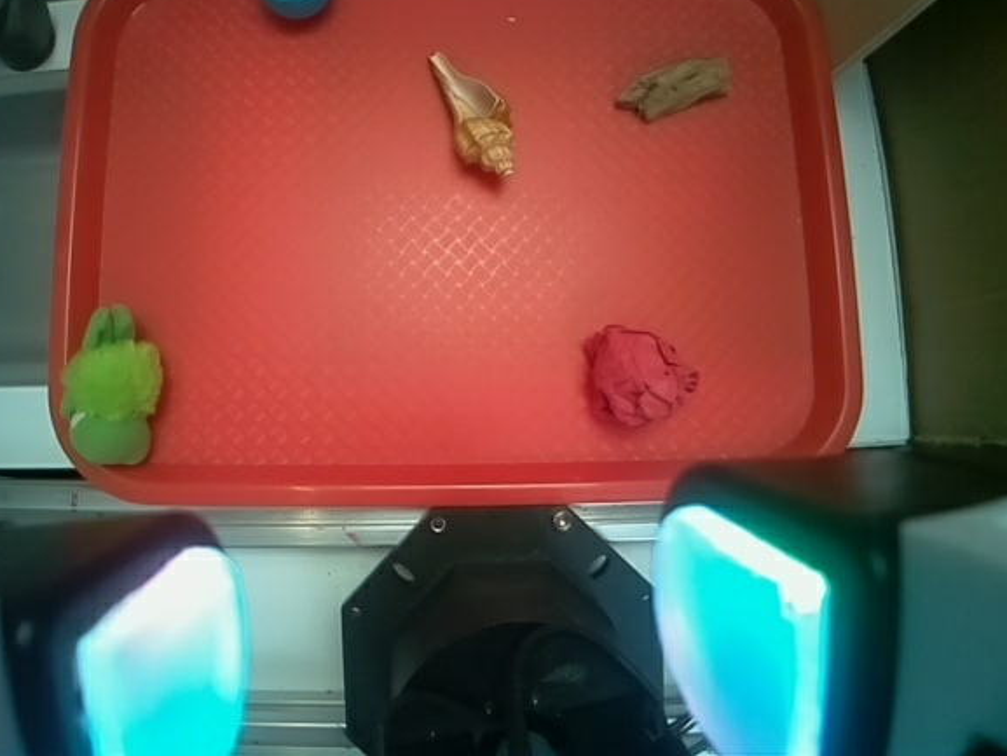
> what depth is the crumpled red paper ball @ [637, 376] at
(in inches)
10.5 in, roughly.
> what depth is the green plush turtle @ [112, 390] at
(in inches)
10.0 in, roughly.
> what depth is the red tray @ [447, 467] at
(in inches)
11.0 in, roughly.
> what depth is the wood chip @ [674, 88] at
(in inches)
11.6 in, roughly.
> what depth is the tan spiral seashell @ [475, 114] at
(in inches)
11.1 in, roughly.
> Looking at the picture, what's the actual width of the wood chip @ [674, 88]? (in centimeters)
2.3 cm, roughly.
